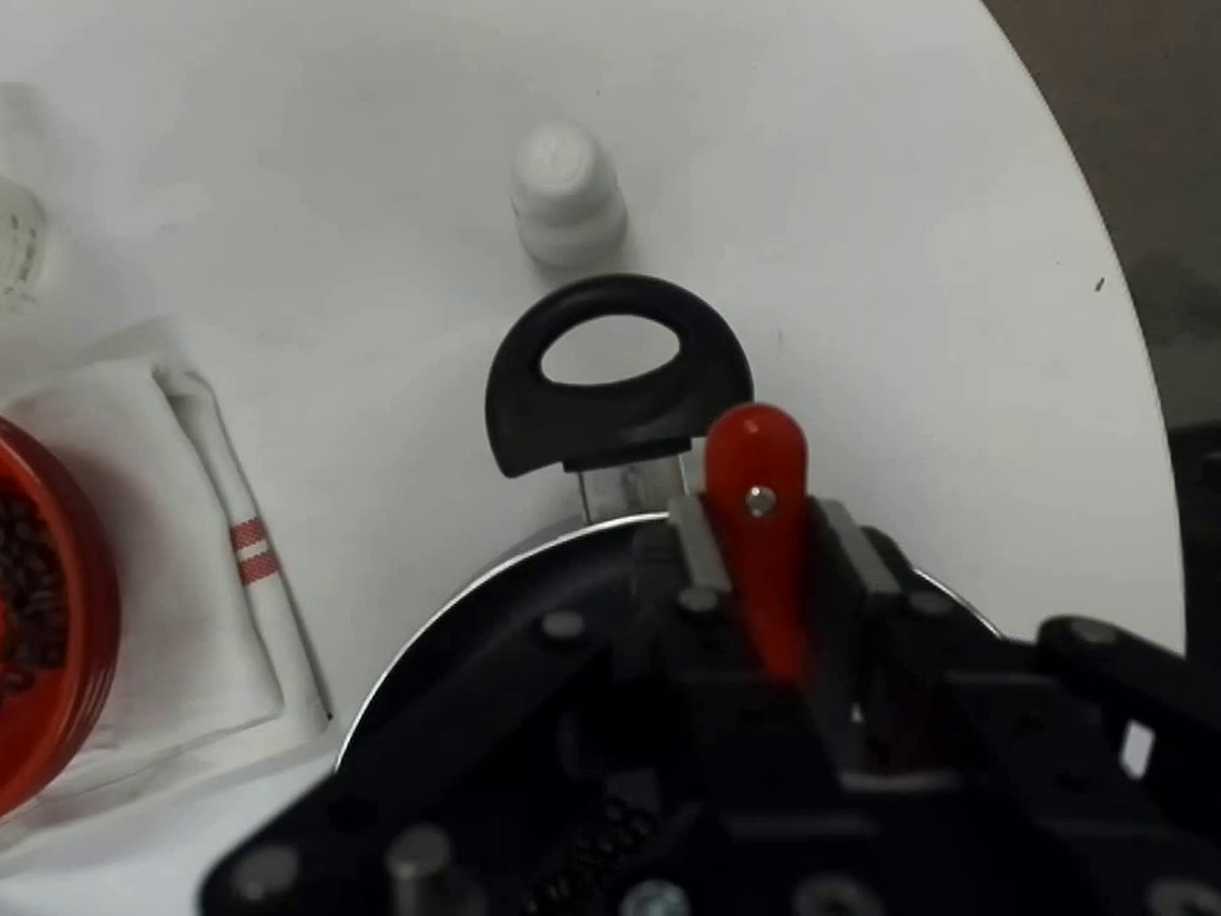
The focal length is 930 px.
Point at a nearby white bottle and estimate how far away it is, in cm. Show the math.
Pixel: (569, 204)
Opposite edges: (514, 216), (617, 183)
Apparent span = sqrt((617 - 514)^2 + (216 - 183)^2) = 108 px
Actual span: about 4.0 cm
Depth = focal length * actual span / apparent span = 930 * 4.0 / 108 = 34.4 cm
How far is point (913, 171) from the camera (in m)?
0.386
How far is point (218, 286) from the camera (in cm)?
39.8
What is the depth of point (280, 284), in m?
0.396
